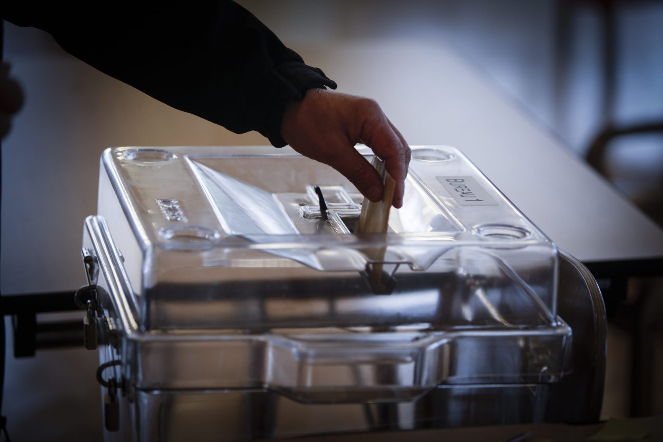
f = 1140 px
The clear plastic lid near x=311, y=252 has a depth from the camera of 104 cm.
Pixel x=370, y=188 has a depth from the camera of 114 cm.
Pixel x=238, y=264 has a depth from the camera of 102 cm.
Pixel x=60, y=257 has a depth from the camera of 142 cm.
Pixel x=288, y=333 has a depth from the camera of 103 cm.
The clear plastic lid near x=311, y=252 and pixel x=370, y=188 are 13 cm apart.
